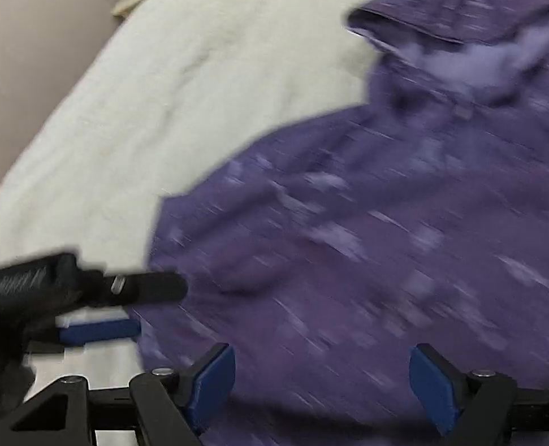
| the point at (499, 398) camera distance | 7.5 centimeters |
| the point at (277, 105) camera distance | 41.8 centimeters |
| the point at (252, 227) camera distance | 32.2 centimeters |
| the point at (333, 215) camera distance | 30.0 centimeters |
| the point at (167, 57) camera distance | 63.9 centimeters |
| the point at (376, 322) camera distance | 23.7 centimeters |
